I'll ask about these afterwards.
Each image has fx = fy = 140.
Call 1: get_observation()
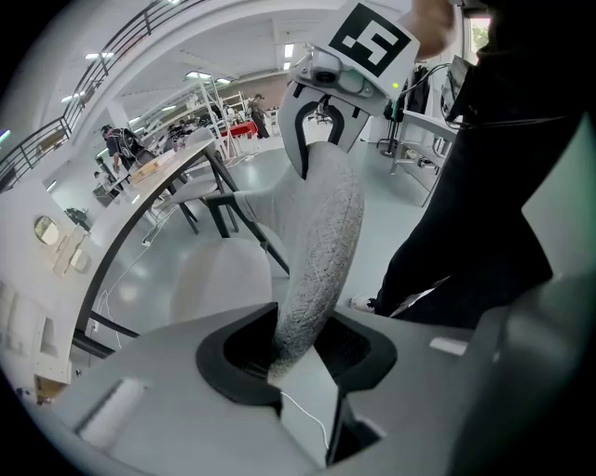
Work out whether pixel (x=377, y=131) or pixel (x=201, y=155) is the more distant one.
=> Pixel (x=377, y=131).
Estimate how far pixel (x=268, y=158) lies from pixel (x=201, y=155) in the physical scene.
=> 67.3 in.
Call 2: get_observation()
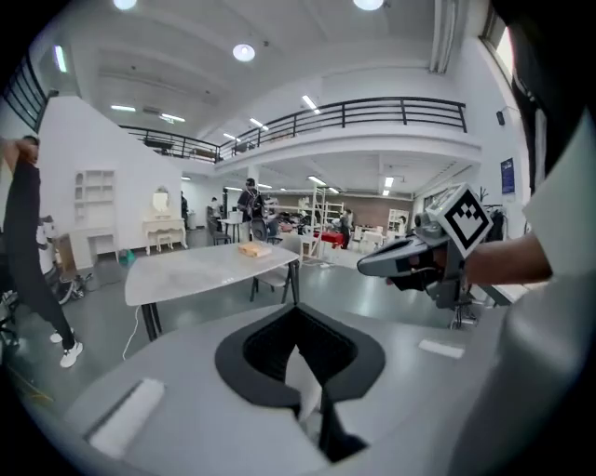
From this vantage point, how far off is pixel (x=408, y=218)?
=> 208.9 in.
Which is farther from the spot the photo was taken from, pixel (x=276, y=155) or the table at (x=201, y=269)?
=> Pixel (x=276, y=155).
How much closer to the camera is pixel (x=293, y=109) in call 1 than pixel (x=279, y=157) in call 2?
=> 126.7 in.
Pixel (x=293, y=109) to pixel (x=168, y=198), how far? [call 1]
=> 113.3 in.
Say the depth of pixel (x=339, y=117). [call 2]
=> 104.3 in.
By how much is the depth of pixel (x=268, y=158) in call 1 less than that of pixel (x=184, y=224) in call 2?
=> 32.9 in.
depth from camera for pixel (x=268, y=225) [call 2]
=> 140.3 in.
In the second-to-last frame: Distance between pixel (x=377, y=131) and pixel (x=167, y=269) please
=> 143.9 in.
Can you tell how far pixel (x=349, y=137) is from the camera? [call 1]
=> 5.5 in.
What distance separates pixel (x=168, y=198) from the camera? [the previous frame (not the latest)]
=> 76.2 in.
